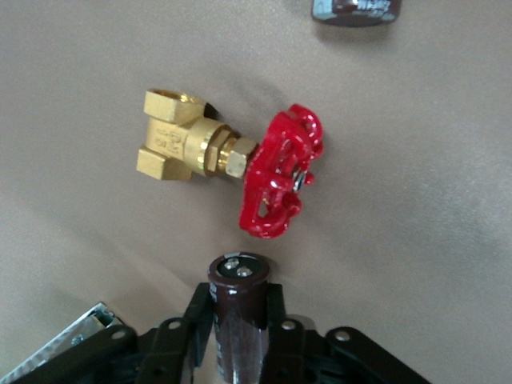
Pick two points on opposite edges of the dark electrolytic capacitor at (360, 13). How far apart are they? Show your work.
True size ≈ 2.8 cm
Opposite edges: (312, 13), (398, 13)
Size in the image = 398 - 312 = 86 px
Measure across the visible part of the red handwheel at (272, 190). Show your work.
True size ≈ 4.9 cm
Opposite edges: (253, 235), (308, 109)
Size in the image = √((308 - 253)² + (235 - 109)²) = 137 px
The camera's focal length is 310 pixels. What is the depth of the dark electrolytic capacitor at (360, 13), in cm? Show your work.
Distance = focal length × true size / size in the image = 310 × 2.8 / 86 = 10.1 cm
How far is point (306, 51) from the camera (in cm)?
12.6
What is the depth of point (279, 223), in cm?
10.9
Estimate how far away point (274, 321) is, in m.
0.12
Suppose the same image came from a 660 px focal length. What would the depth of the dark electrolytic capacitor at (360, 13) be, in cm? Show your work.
Distance = focal length × true size / size in the image = 660 × 2.8 / 86 = 21.5 cm
